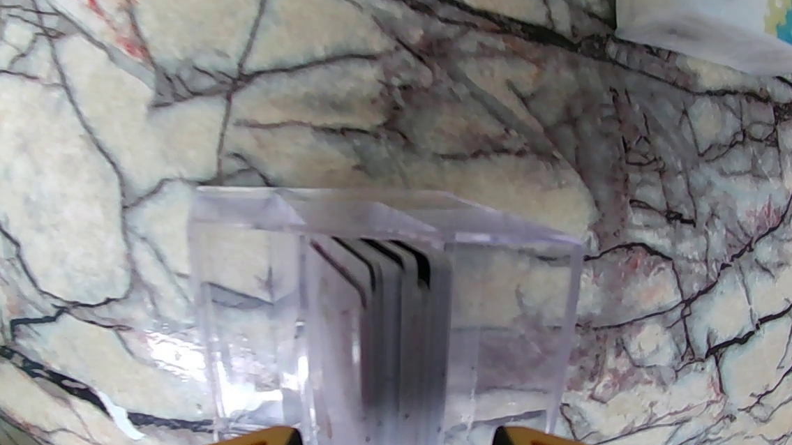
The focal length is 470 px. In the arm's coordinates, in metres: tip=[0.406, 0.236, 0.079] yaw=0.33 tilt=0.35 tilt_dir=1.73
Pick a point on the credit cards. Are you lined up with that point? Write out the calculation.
Credit cards: at (391, 320)
Spot straight below the gripper: (412, 392)
Offset right in the picture ≈ -0.004 m
Offset up in the picture ≈ 0.018 m
Picture right, in the arm's axes = (cos(yaw), sin(yaw)) = (cos(0.33), sin(0.33)) = (0.946, 0.324)
Picture up, in the arm's axes = (-sin(yaw), cos(yaw)) = (-0.324, 0.946)
Move = offset right * picture right + offset up * picture up = -0.004 * (0.946, 0.324) + 0.018 * (-0.324, 0.946) = (-0.010, 0.016) m
Target = tip + move = (0.406, 0.236) + (-0.010, 0.016) = (0.396, 0.252) m
Distance to move = sqrt((-0.010)^2 + 0.016^2) = 0.019 m
Lined up (within 0.02 m)? 0.019 < 0.02, so yes
